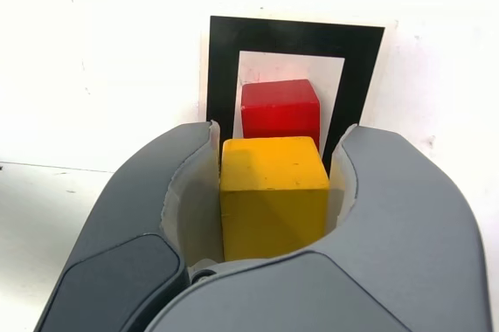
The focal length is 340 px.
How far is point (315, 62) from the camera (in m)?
0.199
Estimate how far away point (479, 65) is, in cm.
19.3
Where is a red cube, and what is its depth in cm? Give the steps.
Position in the image: (282, 108)
Edges: (241, 114), (319, 114)
Size in the image = 319 - 241 = 78 px
True size ≈ 4.0 cm
Depth = focal length · true size / size in the image = 340 · 4.0 / 78 = 17.4 cm
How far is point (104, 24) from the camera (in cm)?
19.8
